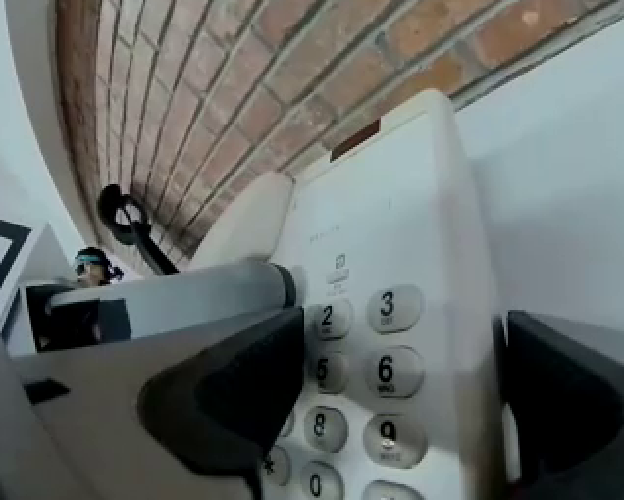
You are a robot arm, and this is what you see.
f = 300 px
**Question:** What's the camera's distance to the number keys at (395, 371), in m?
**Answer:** 0.083 m

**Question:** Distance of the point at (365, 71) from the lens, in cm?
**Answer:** 30.1 cm

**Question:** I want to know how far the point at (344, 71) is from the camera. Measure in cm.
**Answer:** 31.6 cm

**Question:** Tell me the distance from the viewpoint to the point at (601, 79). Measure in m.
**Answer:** 0.126 m

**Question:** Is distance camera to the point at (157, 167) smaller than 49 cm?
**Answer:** nope

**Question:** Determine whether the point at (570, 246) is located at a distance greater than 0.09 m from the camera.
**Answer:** yep

